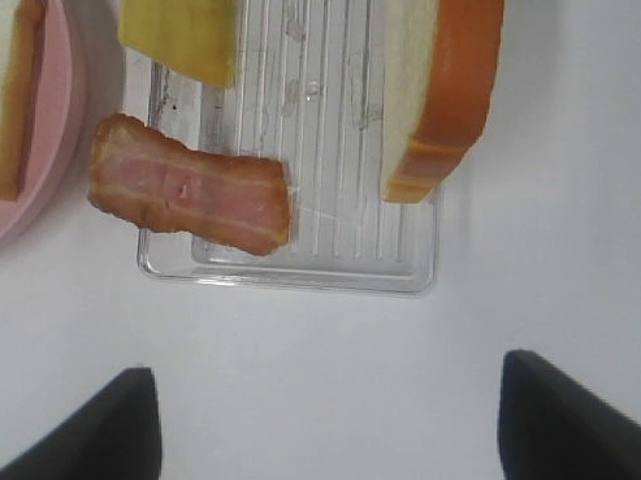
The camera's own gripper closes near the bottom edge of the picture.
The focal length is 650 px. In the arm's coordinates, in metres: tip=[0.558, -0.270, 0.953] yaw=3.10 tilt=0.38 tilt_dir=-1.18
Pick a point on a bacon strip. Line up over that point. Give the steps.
Bacon strip: at (151, 181)
Spot straight below the gripper: (386, 307)
Gap right in the picture ≈ -0.101 m
Gap up in the picture ≈ 0.060 m
Picture right, in the arm's axes = (cos(yaw), sin(yaw)) = (cos(3.10), sin(3.10)) = (-0.999, 0.042)
Picture up, in the arm's axes = (-sin(yaw), cos(yaw)) = (-0.042, -0.999)
Move = gap right × picture right + gap up × picture up = -0.101 × (-0.999, 0.042) + 0.060 × (-0.042, -0.999) = (0.098, -0.064) m
Target = tip + move = (0.558, -0.270) + (0.098, -0.064) = (0.656, -0.334) m
Distance to move = √(0.098² + (-0.064)²) = 0.117 m
Lined up before moving (within 0.02 m)? 0.117 ≥ 0.02, so no
